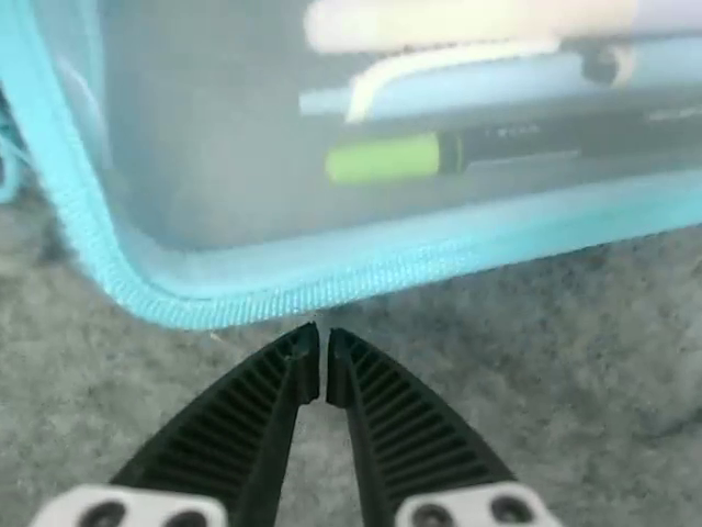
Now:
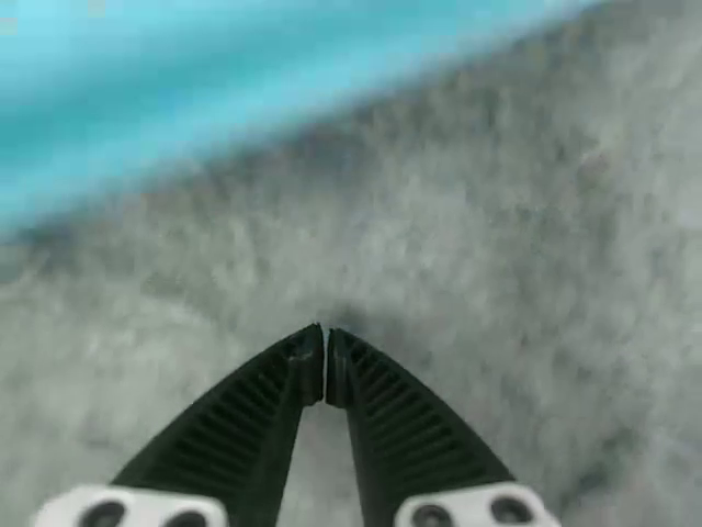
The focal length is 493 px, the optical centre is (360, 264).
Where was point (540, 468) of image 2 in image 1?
[665, 382]
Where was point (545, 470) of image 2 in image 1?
[669, 385]
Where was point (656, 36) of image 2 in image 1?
out of view
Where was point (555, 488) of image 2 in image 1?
[671, 403]
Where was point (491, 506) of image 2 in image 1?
on the gripper
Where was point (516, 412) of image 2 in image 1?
[663, 326]
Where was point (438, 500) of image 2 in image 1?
on the gripper
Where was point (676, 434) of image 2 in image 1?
out of view
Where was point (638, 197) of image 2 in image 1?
out of view
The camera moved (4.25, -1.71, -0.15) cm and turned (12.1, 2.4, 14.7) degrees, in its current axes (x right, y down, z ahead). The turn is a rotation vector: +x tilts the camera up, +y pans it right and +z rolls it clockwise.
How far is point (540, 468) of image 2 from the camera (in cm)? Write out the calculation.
In image 1: (665, 382)
Lens distortion: small
Corrected for the turn = (665, 382) rotated by (-12.1, -2.4, -14.7) degrees = (688, 409)
Parallax in x = 688 - 540 = 148 px
Pixels from centre = 688 - 360 = 328 px
Depth = (focal length * move right - pixels from centre * move ahead) / parallax = (493 * 4.25 - 328 * (-0.15)) / 148 = (2095.25 - (-49.2)) / 148 = 2144.45 / 148 = 14.5 cm
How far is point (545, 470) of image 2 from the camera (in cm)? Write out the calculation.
In image 1: (669, 385)
Lens distortion: small
Corrected for the turn = (669, 385) rotated by (-12.1, -2.4, -14.7) degrees = (693, 411)
Parallax in x = 693 - 545 = 148 px
Pixels from centre = 693 - 360 = 333 px
Depth = (focal length * move right - pixels from centre * move ahead) / parallax = (493 * 4.25 - 333 * (-0.15)) / 148 = (2095.25 - (-49.95)) / 148 = 2145.2 / 148 = 14.5 cm
